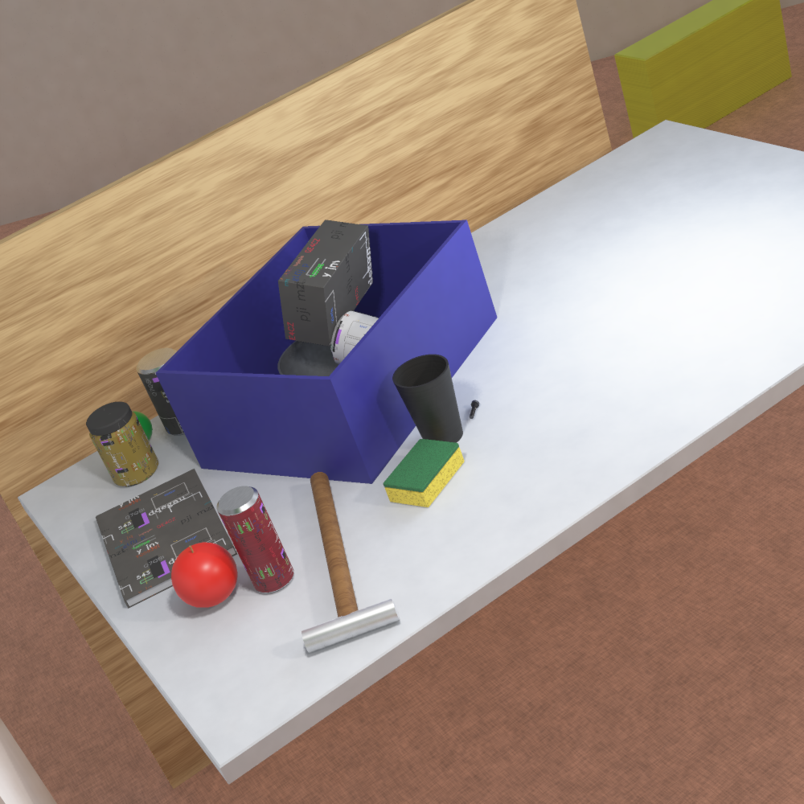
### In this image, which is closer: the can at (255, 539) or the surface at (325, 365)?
The can at (255, 539)

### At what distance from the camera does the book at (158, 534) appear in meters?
Approximately 1.81 metres

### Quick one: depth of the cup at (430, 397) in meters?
Approximately 1.74 metres

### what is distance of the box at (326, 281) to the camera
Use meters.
Approximately 1.83 metres

